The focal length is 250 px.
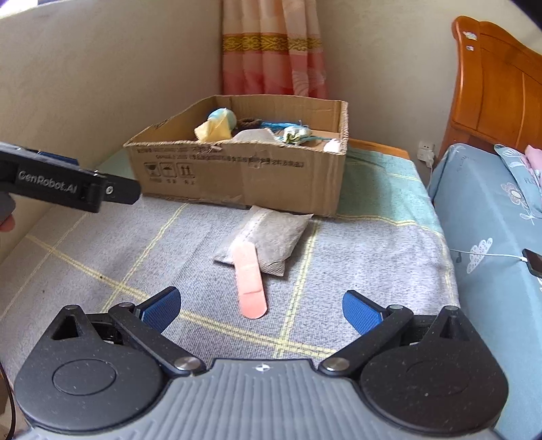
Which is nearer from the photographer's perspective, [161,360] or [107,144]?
[161,360]

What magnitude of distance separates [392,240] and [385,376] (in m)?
0.210

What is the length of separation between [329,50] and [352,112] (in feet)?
1.058

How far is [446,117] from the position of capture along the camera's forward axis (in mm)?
867

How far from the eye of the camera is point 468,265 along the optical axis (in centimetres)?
54.0

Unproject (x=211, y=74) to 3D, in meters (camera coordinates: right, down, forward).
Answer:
(-0.167, -0.517, 0.702)

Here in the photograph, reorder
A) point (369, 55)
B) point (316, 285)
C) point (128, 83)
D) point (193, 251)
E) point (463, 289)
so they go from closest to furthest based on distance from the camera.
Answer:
point (316, 285) < point (193, 251) < point (128, 83) < point (463, 289) < point (369, 55)

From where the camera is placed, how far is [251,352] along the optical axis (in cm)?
16.2

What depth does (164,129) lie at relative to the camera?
322 mm

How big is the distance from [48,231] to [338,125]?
50.3cm

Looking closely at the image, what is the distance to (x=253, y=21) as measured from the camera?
1.960ft

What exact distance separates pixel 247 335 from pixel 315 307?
0.056 metres

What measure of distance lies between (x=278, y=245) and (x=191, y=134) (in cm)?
28.2

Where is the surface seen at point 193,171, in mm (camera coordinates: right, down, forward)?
(-74, -66, 259)

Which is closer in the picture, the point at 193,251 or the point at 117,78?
the point at 193,251

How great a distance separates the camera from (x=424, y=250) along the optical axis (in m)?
0.211

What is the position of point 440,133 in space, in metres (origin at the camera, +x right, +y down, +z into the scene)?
(0.865, -0.481, 0.932)

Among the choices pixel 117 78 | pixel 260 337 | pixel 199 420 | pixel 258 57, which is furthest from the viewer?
pixel 258 57

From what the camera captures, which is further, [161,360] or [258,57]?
[258,57]

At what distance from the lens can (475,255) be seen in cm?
51.6

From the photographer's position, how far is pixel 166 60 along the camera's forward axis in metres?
0.496

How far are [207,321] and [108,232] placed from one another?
17.5cm

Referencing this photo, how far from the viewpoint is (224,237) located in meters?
0.248
